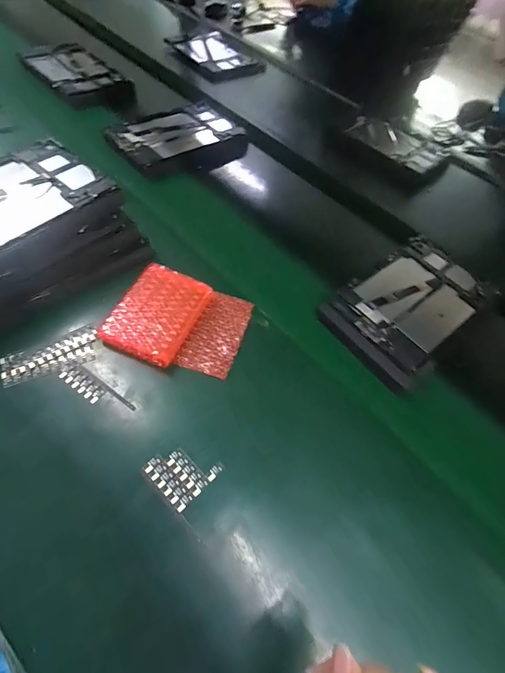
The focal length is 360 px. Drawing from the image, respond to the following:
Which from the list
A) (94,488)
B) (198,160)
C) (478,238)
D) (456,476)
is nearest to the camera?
(94,488)

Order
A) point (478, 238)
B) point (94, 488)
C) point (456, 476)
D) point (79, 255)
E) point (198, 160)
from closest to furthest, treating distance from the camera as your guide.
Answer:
point (94, 488) < point (456, 476) < point (79, 255) < point (198, 160) < point (478, 238)

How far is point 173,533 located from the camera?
1.105 feet

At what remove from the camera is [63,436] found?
1.224 feet

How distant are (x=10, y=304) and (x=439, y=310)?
55.0 centimetres

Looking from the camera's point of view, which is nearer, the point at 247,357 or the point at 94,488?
the point at 94,488

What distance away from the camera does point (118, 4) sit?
1.303 meters

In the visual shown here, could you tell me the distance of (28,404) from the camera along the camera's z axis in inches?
15.09

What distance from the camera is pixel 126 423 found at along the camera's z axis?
38.7 centimetres

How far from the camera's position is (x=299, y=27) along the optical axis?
1152 millimetres

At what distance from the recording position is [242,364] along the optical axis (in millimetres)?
509

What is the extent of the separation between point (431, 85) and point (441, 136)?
916 millimetres

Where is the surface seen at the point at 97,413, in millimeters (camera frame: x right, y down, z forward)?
(-169, 84, 388)

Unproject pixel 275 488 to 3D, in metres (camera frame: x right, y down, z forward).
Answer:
(0.029, 0.188, 0.441)

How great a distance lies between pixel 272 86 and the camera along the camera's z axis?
926 mm

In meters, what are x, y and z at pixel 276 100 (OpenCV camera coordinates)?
(0.062, -0.608, 0.918)

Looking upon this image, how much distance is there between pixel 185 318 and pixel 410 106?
0.910m

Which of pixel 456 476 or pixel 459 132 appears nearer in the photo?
pixel 456 476

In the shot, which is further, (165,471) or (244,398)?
(244,398)

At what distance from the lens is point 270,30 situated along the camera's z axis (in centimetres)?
115.4

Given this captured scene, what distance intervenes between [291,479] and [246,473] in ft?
0.186

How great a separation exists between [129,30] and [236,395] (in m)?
1.571

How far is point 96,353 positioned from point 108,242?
15.3cm
